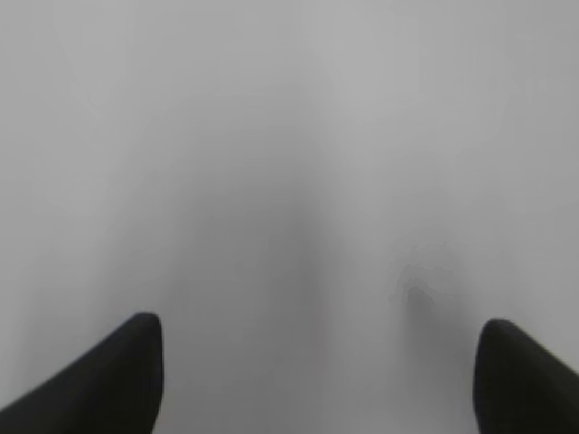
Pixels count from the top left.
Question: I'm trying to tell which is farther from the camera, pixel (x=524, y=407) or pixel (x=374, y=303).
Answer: pixel (x=374, y=303)

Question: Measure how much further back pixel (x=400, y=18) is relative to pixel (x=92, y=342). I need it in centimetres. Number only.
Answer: 4.1

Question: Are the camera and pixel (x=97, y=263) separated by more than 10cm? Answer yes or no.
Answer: Yes

